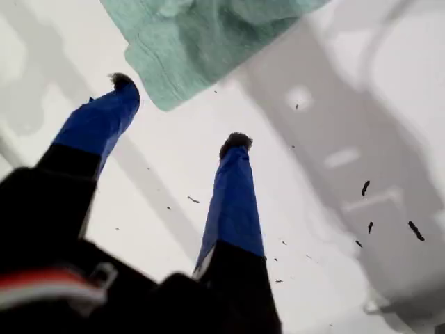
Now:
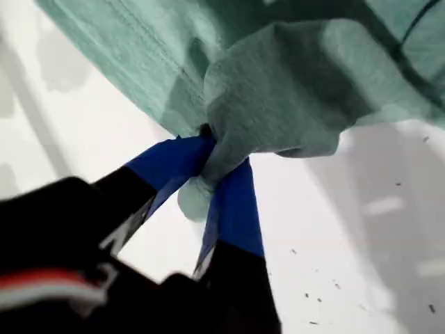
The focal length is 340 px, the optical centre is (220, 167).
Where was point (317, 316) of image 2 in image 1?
[278, 274]
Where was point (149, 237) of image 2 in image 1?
[127, 240]
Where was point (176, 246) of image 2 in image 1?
[151, 242]
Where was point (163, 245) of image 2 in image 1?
[141, 243]
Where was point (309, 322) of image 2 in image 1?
[274, 281]
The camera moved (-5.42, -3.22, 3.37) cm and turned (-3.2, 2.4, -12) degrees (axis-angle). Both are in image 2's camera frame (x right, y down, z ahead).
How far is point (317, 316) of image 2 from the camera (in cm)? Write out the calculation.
Match in image 1: (278, 274)
Lens distortion: small
Corrected for the turn = (278, 274) rotated by (3.2, -2.4, 12) degrees = (242, 261)
Shift in x = 242 - 317 = -75 px
Pixels from centre = 242 - 220 = 22 px
Depth = (focal length * move right - pixels from centre * move ahead) / shift = (340 * (-5.42) - 22 * 3.37) / (-75) = (-1842.8 - 74.14) / (-75) = -1916.94 / (-75) = 25.6 cm
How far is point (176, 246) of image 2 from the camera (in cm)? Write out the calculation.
Match in image 1: (151, 242)
Lens distortion: small
Corrected for the turn = (151, 242) rotated by (3.2, -2.4, 12) degrees = (125, 206)
Shift in x = 125 - 176 = -51 px
Pixels from centre = 125 - 220 = -95 px
Depth = (focal length * move right - pixels from centre * move ahead) / shift = (340 * (-5.42) - (-95) * 3.37) / (-51) = (-1842.8 - (-320.15)) / (-51) = -1522.65 / (-51) = 29.9 cm
